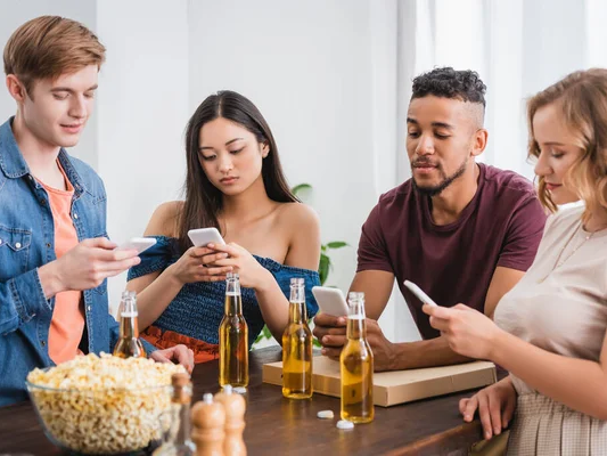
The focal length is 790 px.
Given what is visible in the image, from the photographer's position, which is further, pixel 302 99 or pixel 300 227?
pixel 302 99

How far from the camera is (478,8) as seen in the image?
3.90 m

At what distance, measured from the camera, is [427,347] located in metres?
2.04

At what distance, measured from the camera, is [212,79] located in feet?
16.5

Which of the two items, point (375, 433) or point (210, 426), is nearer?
point (210, 426)

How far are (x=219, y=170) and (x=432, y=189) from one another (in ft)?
2.31

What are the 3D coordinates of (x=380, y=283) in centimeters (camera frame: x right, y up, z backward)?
(25, -18, -259)

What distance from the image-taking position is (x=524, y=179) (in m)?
2.55

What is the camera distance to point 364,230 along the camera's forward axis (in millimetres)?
2682

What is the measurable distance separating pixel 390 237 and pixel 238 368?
85cm

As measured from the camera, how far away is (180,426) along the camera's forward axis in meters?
1.10

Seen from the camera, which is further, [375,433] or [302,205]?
[302,205]

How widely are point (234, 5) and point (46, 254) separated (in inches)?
130

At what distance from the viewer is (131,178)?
461 cm

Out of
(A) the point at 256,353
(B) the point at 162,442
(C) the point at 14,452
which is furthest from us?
(A) the point at 256,353

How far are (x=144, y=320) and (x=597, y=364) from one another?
151cm

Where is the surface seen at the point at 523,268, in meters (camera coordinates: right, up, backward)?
(0.64, -0.12, -2.31)

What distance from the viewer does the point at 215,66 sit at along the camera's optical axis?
5.02 meters

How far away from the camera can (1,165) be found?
199 centimetres

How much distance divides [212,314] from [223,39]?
282cm

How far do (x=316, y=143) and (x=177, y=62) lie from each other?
3.43 feet

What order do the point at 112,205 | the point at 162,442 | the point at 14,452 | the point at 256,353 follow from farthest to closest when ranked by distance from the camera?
the point at 112,205, the point at 256,353, the point at 14,452, the point at 162,442

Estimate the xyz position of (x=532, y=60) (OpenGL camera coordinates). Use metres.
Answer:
(1.06, 0.77, -3.67)
